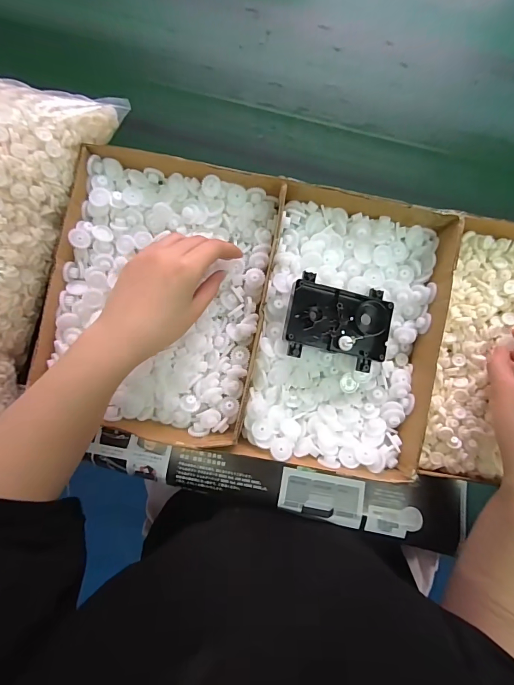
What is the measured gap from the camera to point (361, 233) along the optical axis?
365mm

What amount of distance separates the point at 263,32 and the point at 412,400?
0.442 meters

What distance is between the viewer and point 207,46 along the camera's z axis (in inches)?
16.53

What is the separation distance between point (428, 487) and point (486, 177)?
35.6 cm

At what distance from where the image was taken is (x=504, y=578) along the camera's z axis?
30.0 cm

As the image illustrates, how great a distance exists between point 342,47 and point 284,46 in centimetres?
6.7

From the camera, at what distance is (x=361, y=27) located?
1.370ft

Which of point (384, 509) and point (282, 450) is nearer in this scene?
point (282, 450)

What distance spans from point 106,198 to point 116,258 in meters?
0.059

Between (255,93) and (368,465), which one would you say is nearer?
(368,465)

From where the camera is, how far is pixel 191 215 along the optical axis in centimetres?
37.3

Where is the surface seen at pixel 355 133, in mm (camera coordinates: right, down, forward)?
(112, -238, 417)

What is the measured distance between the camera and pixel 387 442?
363 millimetres

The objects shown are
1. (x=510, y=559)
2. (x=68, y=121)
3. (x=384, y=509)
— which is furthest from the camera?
(x=384, y=509)

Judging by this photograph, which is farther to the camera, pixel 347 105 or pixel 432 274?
pixel 347 105

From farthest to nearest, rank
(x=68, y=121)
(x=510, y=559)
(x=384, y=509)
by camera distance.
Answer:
(x=384, y=509) → (x=68, y=121) → (x=510, y=559)

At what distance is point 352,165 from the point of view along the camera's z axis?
43.1 centimetres

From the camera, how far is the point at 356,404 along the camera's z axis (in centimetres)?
37.7

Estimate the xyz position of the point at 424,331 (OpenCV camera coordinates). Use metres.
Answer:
(0.170, -0.011, 0.371)

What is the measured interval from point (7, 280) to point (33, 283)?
0.078 ft

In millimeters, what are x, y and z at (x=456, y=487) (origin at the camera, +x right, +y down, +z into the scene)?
(213, 154, 390)

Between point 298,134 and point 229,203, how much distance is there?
13.3 cm

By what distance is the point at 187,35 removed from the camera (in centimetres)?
42.2
